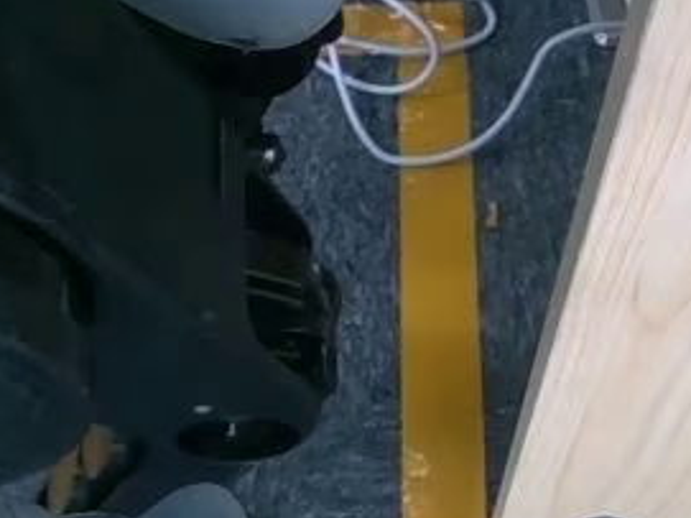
Input: How far off is the point at <16, 325> from whoever took this picture, in centimetres?
Output: 25.7
Input: Give me the range from the camera to the point at <580, 437>. Use centimetres.
Output: 40.0
Input: Compare the depth of the point at <376, 144> and the point at <659, 14>; which is closer to the camera?
Output: point at <659, 14>
Input: Depth to the point at <179, 271>, please. Use centimetres.
Output: 32.8
